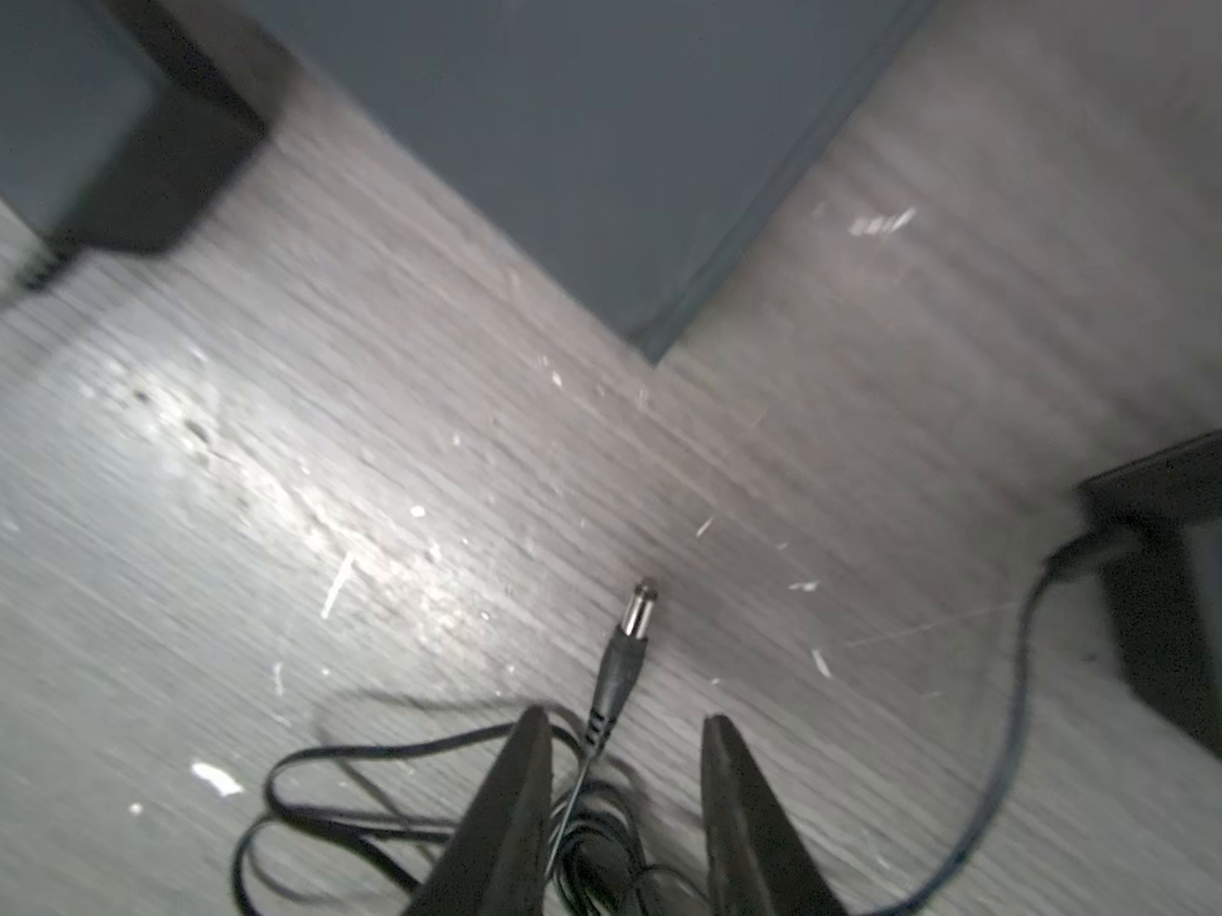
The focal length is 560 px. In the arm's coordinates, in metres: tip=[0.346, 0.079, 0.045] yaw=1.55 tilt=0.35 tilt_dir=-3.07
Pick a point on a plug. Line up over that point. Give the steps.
Plug: at (633, 618)
Spot straight below the gripper: (626, 648)
Gap right in the picture ~ 0.002 m
Gap up in the picture ~ 0.006 m
Picture right, in the arm's axes = (cos(yaw), sin(yaw)) = (cos(1.55), sin(1.55)) = (0.021, 1.000)
Picture up, in the arm's axes = (-sin(yaw), cos(yaw)) = (-1.000, 0.021)
Move = gap right * picture right + gap up * picture up = 0.002 * (0.021, 1.000) + 0.006 * (-1.000, 0.021) = (-0.006, 0.002) m
New position = tip + move = (0.346, 0.079) + (-0.006, 0.002) = (0.340, 0.081) m
Distance to move = sqrt((-0.006)**2 + 0.002**2) = 0.006 m
Lined up already (within 0.02 m)? 0.006 < 0.02, so yes
